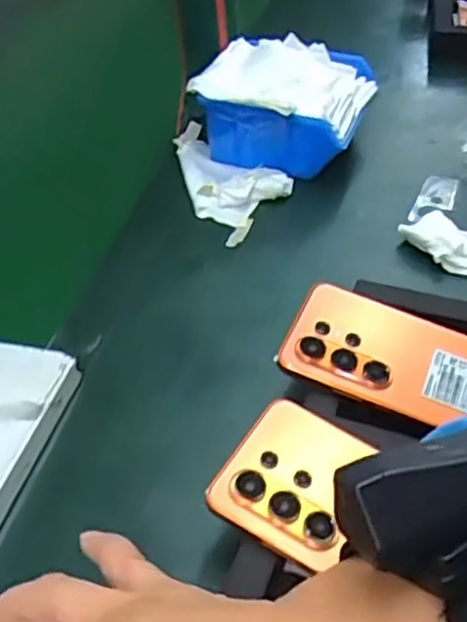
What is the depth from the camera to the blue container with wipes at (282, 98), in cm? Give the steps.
Edge pixels: (187, 89), (377, 89)
Physical size parallel to the image plane ≈ 17.1 cm
Size in pixels = 377 - 187 = 190 px
Focal length ≈ 720 px
Depth = focal length * physical size / size in pixels = 720 * 17.1 / 190 = 64.8 cm
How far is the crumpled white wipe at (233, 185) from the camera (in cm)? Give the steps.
Edge pixels: (173, 140), (253, 220)
Physical size parallel to the image plane ≈ 9.8 cm
Size in pixels = sqrt((253 - 173)^2 + (220 - 140)^2) = 113 px
Depth = focal length * physical size / size in pixels = 720 * 9.8 / 113 = 62.4 cm
